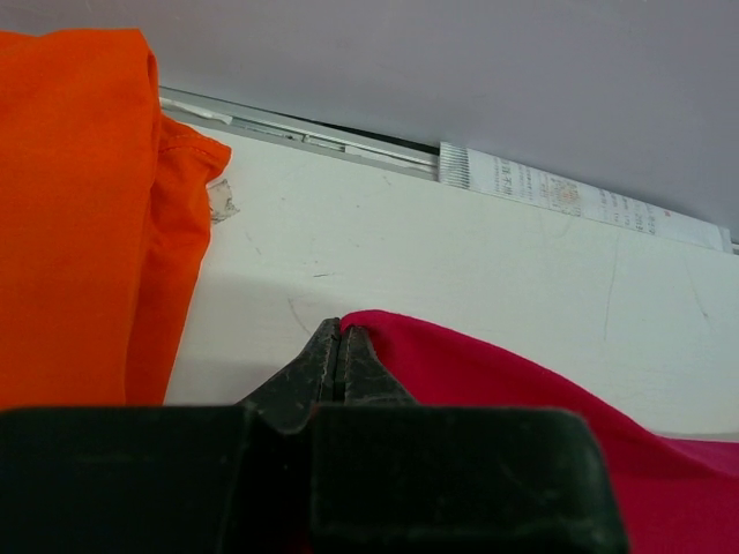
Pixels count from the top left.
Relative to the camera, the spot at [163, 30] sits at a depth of 24.8cm.
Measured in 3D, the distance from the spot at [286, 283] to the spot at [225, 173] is 7.2cm.
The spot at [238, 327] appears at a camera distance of 22.3cm.
